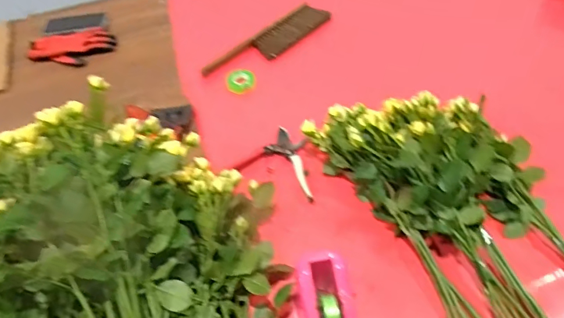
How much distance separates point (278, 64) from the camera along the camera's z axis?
1.050 metres

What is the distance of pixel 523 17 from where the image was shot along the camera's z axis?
4.484ft

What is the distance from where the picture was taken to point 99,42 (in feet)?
3.654

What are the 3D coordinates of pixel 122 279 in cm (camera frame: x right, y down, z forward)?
(-19.7, 14.9, 55.2)

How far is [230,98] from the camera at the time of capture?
99.1cm

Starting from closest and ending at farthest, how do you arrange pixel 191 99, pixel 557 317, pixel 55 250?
pixel 55 250 → pixel 557 317 → pixel 191 99

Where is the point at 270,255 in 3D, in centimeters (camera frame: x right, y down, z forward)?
(-1.7, 14.0, 64.6)

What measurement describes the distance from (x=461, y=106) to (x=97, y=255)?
0.642m

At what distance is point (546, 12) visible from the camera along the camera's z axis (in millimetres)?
1331

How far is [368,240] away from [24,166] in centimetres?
51.5

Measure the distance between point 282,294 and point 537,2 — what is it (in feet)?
3.993

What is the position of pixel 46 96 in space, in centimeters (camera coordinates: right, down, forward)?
(-56.1, -14.7, 106.0)

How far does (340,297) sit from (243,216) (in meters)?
0.223

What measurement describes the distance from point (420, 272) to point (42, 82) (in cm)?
94.9

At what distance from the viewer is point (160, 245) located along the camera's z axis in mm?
581

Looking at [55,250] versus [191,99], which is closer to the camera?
[55,250]

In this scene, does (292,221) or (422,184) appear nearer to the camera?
(422,184)

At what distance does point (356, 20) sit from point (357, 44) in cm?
9.6

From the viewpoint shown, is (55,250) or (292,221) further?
(292,221)

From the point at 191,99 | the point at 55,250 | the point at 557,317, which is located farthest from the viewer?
the point at 191,99

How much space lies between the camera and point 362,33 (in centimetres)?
118.5

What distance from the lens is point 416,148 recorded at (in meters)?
0.701

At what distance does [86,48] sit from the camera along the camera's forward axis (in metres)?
1.122
